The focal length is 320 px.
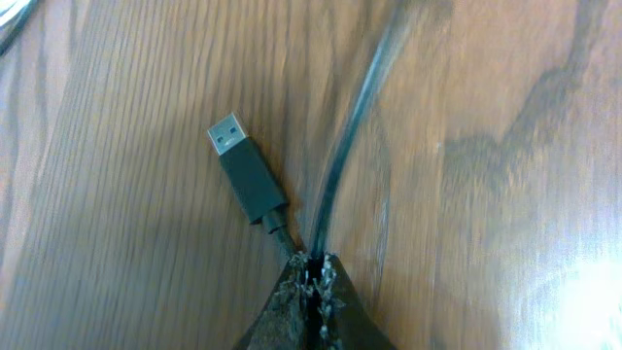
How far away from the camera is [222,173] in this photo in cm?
11.9

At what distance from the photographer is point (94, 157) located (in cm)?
14.4

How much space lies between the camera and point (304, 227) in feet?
0.341

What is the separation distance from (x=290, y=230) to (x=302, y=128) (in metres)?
0.035

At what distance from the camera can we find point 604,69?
0.084m

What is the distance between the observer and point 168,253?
12.0cm

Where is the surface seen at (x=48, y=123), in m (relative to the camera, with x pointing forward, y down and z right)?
(0.159, -0.025, -0.133)

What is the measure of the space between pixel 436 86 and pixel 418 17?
2.6 cm

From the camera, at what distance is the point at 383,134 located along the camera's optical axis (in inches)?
3.97

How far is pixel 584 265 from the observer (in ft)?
0.255

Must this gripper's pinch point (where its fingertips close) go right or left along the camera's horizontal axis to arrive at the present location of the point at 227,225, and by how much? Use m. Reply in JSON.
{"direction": "left", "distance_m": 0.029}

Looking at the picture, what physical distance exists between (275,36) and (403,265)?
0.095 metres

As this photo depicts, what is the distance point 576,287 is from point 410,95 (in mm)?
67

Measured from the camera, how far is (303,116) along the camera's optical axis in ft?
0.366

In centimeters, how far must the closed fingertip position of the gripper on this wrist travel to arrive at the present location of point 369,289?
1.9

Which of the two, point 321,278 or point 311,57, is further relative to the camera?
point 311,57

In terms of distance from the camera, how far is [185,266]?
11.7 centimetres

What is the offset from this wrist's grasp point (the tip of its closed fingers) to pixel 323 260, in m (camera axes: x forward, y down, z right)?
(0.002, -0.008, 0.005)

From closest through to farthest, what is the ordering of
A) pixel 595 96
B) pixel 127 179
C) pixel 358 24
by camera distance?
1. pixel 595 96
2. pixel 358 24
3. pixel 127 179

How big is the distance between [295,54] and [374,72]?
1.22 inches

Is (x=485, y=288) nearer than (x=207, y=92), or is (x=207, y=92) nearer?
(x=485, y=288)

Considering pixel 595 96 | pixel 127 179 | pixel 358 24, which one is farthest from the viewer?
pixel 127 179

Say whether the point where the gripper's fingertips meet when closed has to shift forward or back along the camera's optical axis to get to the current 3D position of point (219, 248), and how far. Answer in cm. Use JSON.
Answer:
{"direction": "forward", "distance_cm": 1.9}

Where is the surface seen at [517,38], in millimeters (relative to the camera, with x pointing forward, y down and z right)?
(93, -40, 62)

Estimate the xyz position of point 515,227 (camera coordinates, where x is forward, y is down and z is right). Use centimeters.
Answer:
(8.4, 1.4, 5.6)

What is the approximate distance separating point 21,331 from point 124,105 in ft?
0.361
